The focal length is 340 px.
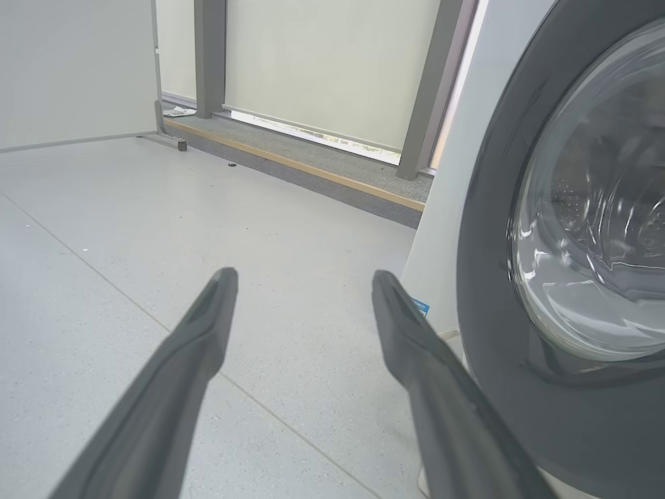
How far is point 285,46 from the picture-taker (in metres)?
1.747

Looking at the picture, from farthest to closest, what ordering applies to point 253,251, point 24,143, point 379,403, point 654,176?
1. point 24,143
2. point 253,251
3. point 379,403
4. point 654,176

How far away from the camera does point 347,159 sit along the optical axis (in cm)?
170.9

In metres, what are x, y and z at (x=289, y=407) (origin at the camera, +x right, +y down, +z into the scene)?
(-0.078, 0.289, 0.624)

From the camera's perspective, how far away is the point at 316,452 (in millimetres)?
561

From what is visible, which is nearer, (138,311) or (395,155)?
(138,311)

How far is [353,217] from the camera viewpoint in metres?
1.423

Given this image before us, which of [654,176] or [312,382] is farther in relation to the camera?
[312,382]

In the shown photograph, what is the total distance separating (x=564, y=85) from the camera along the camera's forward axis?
1.458ft

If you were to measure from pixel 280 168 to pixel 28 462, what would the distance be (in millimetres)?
1444

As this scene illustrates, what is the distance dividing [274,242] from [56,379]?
2.260 feet

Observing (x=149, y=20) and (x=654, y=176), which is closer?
(x=654, y=176)

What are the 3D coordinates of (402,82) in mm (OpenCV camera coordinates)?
(309, -744, 1521)

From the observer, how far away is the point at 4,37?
113.5 cm

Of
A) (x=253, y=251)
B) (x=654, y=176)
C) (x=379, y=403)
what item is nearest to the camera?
(x=654, y=176)

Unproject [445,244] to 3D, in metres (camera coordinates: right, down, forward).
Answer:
(0.206, -0.008, 0.637)

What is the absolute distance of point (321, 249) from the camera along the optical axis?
1.154m

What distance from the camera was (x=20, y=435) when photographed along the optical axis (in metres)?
0.491

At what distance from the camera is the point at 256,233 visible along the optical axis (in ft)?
3.869

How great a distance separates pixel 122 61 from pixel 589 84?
1.791 m

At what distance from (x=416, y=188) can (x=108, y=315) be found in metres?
1.191

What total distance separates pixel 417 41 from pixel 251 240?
1.092 m

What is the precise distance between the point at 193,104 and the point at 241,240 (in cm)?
146.5
